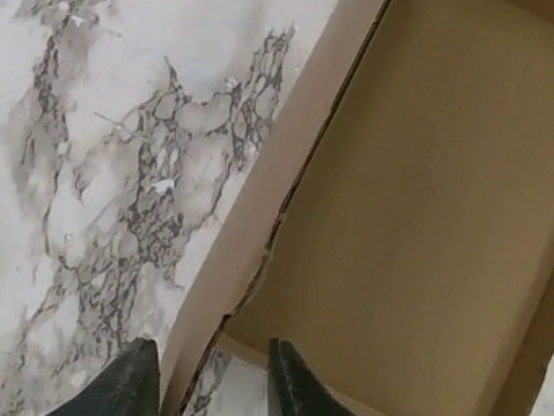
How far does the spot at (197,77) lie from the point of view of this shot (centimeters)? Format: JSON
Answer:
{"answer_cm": 32}
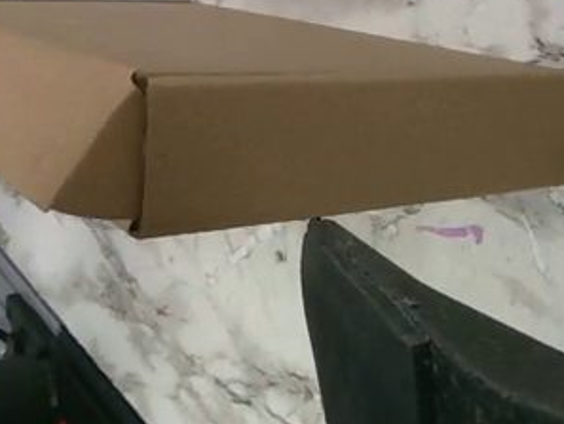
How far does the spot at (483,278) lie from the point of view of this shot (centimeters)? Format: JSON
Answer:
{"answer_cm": 26}
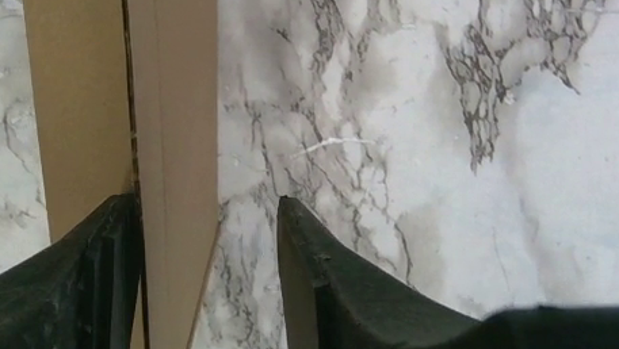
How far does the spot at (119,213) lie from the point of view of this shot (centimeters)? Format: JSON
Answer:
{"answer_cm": 12}
